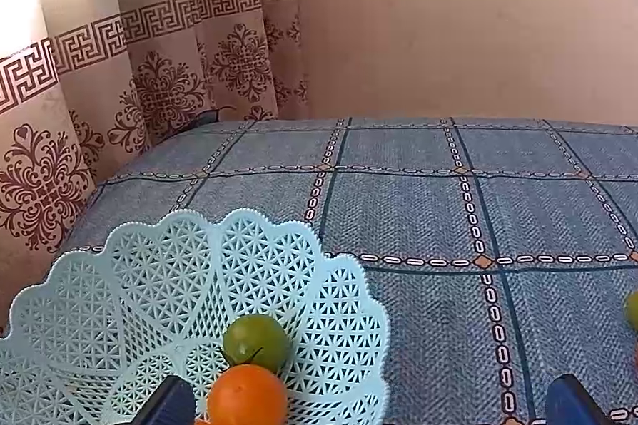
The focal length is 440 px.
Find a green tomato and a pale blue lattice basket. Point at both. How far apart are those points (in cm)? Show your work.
Green tomato: pixel (257, 341), depth: about 20.8 cm
Pale blue lattice basket: pixel (86, 304), depth: about 22.8 cm
Difference across the image: about 11.8 cm
Depth difference = 22.8 - 20.8 = 2.0 cm
Distance = sqrt(difference across the image^2 + depth difference^2) = sqrt(11.8^2 + 2.0^2) = 12.0 cm
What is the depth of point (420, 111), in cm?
111.1
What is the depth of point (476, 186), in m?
0.371
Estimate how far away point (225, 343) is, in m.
0.209
